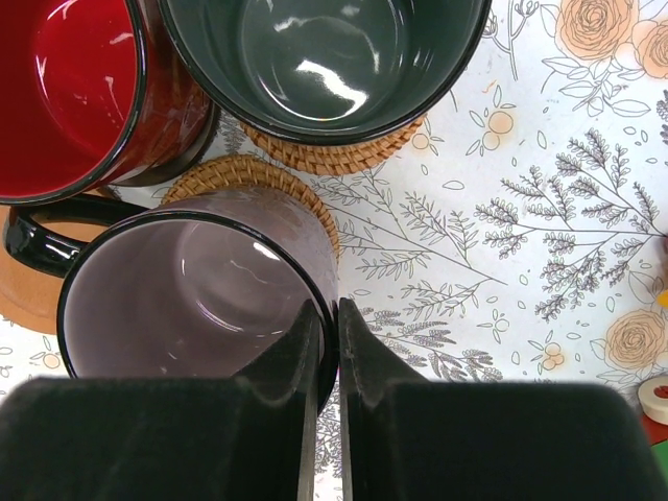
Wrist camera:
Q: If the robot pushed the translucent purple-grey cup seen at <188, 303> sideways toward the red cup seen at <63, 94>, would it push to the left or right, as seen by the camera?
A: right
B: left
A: B
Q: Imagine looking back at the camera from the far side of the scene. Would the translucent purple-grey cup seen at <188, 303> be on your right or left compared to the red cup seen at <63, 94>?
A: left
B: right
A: A
